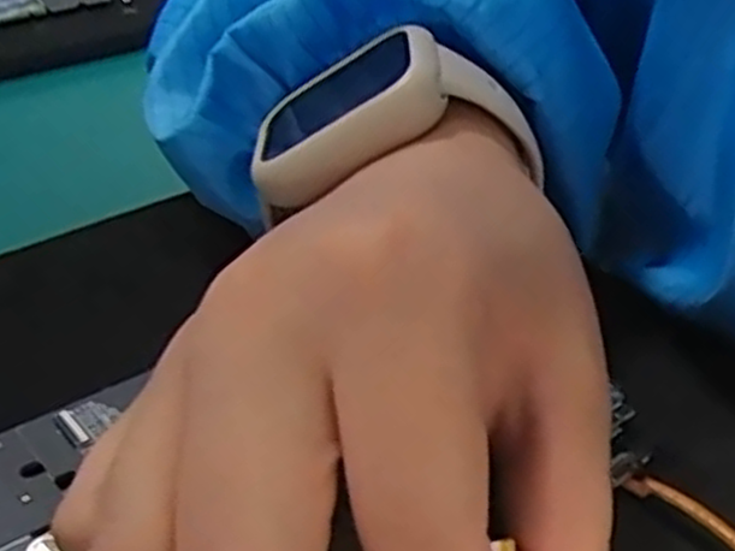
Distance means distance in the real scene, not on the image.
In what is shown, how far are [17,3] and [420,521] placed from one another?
43.2 cm

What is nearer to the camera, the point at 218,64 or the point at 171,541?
the point at 171,541

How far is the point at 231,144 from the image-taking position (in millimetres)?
232

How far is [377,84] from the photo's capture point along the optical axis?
21.4cm

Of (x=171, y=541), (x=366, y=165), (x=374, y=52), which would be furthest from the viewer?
(x=374, y=52)

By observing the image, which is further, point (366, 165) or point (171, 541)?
point (366, 165)

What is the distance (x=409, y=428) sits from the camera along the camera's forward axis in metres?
0.120

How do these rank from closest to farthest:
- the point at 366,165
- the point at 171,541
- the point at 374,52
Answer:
1. the point at 171,541
2. the point at 366,165
3. the point at 374,52

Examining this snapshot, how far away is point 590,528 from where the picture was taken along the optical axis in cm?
14.0

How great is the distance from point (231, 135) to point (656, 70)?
0.354 feet

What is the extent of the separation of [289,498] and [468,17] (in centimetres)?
13.1

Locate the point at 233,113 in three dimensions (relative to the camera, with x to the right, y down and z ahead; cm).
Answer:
(-3.4, -4.1, 23.1)

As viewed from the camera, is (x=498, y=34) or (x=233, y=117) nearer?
(x=498, y=34)

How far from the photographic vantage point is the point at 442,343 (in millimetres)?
123

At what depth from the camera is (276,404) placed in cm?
12.1

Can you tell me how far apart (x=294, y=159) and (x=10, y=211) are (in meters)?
0.343

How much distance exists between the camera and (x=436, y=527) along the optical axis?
0.117 m

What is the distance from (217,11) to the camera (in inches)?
9.27

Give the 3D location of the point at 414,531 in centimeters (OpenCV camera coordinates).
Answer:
(0.6, 3.4, 11.6)

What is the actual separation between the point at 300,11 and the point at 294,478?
138 millimetres

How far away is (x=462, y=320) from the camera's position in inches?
4.90

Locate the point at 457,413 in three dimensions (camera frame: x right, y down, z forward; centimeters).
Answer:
(1.2, 1.9, 12.1)

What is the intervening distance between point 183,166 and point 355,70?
0.051 meters
